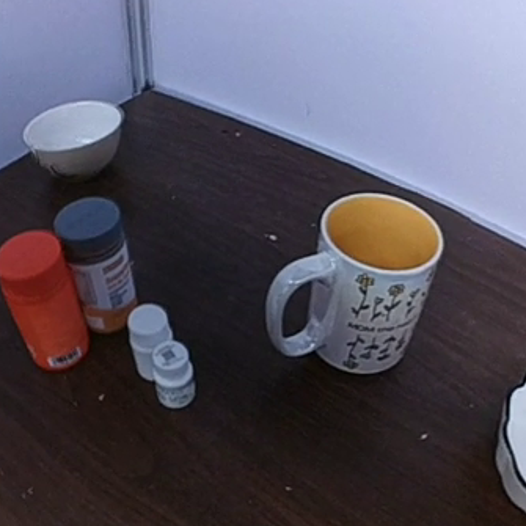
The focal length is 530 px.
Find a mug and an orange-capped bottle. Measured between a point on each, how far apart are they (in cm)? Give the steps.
Mug: at (369, 272), depth ≈ 34.1 cm
Orange-capped bottle: at (32, 270), depth ≈ 33.6 cm
Offset across the image ≈ 22.8 cm
Depth offset = 34.1 − 33.6 = 0.5 cm
Straight-line distance = √(offset across the image² + depth offset²) = √(22.8² + 0.5²) = 22.8 cm
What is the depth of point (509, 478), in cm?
34.3
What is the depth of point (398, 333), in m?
0.390
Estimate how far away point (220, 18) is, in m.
0.654
